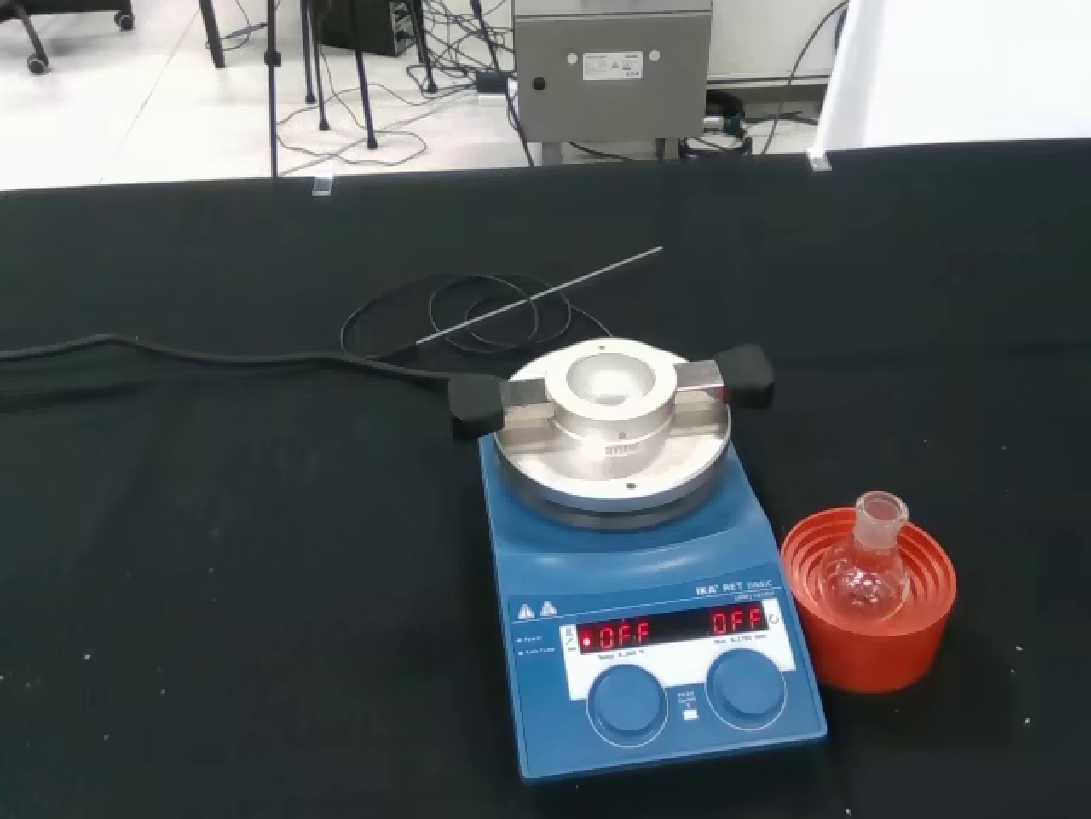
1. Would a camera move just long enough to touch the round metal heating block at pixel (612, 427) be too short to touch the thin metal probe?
yes
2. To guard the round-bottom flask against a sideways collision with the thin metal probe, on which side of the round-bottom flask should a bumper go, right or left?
left
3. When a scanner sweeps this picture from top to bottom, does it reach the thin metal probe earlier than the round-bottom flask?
yes
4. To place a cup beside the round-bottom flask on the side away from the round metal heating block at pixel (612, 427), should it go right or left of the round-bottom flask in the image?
right
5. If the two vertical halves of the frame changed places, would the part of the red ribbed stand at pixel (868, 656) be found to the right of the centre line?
no
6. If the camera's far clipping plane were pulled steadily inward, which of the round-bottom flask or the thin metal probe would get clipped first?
the thin metal probe
